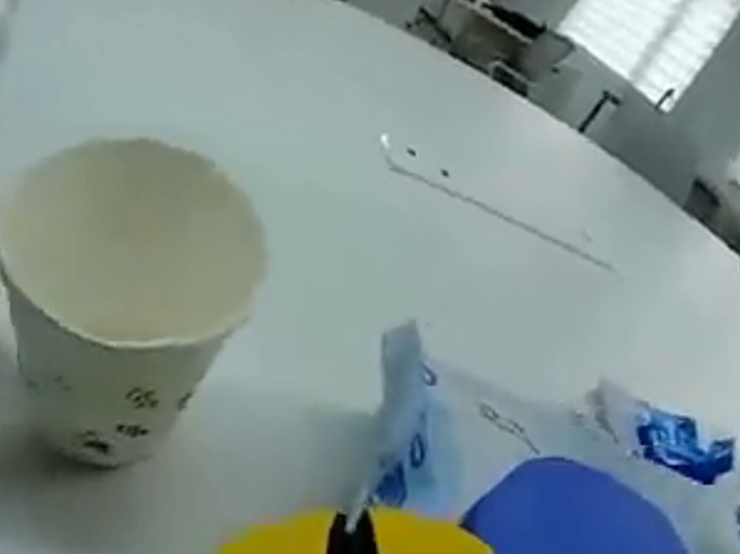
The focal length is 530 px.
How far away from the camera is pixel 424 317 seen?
28.6cm

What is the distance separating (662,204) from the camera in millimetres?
1100

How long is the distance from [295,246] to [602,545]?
20.5 centimetres

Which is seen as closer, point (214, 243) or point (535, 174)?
point (214, 243)

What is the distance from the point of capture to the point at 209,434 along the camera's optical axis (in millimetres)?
172

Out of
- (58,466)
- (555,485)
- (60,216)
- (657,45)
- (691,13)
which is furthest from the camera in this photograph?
(657,45)

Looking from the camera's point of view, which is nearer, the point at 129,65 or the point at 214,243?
the point at 214,243

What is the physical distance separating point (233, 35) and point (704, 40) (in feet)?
11.86

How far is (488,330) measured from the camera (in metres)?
0.31

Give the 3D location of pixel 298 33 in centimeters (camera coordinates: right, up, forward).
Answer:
(-8.5, 29.5, 57.8)

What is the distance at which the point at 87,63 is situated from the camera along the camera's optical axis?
309 mm

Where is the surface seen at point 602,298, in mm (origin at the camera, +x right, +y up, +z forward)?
(214, -19, 447)

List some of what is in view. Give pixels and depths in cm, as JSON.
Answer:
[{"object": "blue-and-white wipes pack", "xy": [595, 523], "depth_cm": 14.9}]

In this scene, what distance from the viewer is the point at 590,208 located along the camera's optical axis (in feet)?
2.14

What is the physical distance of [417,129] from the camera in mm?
513

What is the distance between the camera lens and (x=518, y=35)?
3188 mm

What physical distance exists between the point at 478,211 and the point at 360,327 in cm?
22.4

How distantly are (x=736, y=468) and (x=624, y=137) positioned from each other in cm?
232.5
